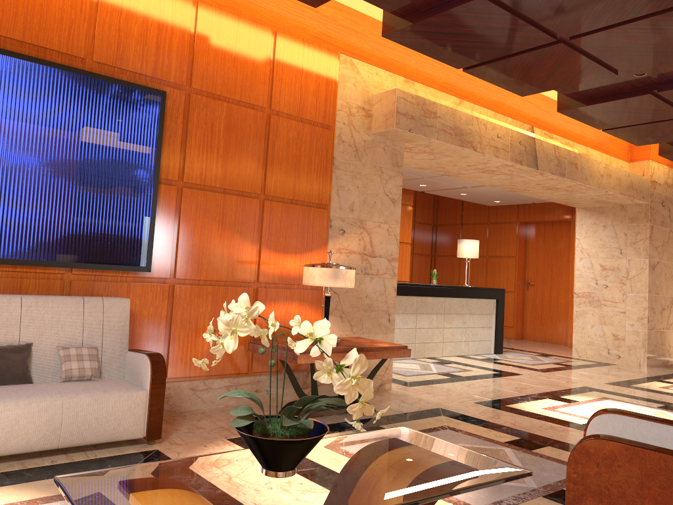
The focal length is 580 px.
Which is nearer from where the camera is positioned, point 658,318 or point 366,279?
point 366,279

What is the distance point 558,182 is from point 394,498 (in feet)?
24.3

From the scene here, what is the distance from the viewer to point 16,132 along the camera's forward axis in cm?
399

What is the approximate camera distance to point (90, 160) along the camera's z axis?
14.1 ft

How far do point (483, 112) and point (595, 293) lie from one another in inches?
189

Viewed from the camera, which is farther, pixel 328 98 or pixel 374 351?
pixel 328 98

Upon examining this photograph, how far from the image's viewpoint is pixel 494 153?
278 inches

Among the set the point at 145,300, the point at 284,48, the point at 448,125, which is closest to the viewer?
the point at 145,300

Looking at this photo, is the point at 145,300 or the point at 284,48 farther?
the point at 284,48

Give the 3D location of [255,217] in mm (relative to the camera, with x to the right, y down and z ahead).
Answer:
(-732, -107, 5253)

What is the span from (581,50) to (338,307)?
329cm

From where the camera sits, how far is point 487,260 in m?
13.9

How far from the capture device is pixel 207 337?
2011mm

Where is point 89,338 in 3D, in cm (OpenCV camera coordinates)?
(-170, 76, 401)

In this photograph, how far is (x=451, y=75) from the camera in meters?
7.11

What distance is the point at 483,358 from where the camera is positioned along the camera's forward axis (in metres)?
9.47

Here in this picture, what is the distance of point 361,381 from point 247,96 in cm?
393

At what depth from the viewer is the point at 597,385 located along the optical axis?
293 inches

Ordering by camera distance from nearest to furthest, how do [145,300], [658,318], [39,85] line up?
[39,85] → [145,300] → [658,318]

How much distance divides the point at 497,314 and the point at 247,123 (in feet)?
21.7

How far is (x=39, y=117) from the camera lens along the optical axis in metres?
4.08

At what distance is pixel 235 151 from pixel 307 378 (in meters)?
2.27

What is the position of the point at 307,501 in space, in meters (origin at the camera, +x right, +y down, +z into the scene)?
(-0.09, 0.84, 1.80)
